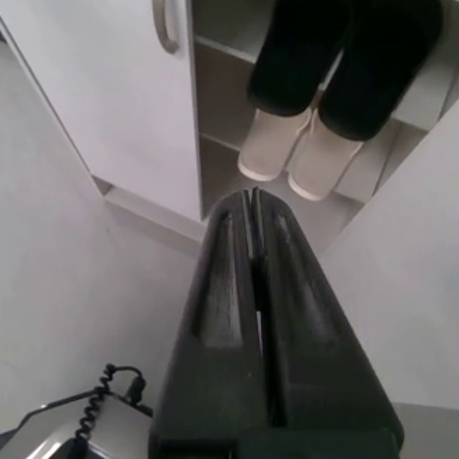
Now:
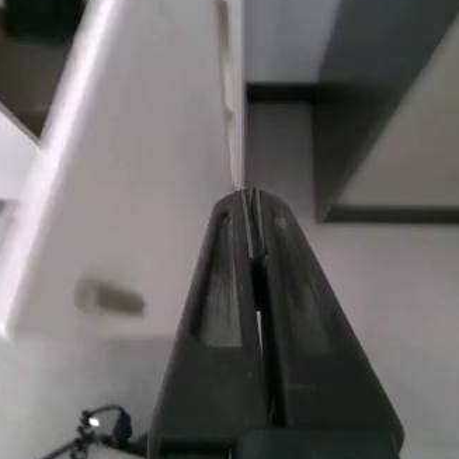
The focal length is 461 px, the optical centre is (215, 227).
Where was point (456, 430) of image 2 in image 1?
out of view
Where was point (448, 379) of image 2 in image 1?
out of view
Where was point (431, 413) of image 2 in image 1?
out of view
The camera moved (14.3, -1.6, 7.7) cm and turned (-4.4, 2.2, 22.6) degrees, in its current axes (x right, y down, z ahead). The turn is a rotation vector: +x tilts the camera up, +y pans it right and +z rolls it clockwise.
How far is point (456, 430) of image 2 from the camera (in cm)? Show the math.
In image 1: out of view, so can't triangulate
Depth by eye: about 91.9 cm
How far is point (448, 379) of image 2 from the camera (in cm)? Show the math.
In image 1: out of view, so can't triangulate
Depth by eye: about 93.1 cm
